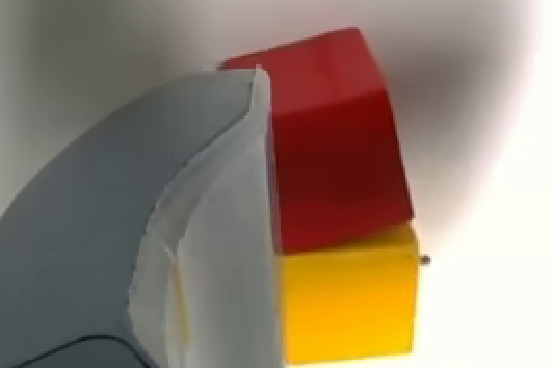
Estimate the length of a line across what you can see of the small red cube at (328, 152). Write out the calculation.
True span ≈ 5.4 cm
Edge pixels: (294, 45), (357, 239)
Apparent span = sqrt((357 - 294)^2 + (239 - 45)^2) = 204 px
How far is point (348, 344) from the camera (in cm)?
22.9
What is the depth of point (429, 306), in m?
0.279
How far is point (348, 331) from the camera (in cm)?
22.6
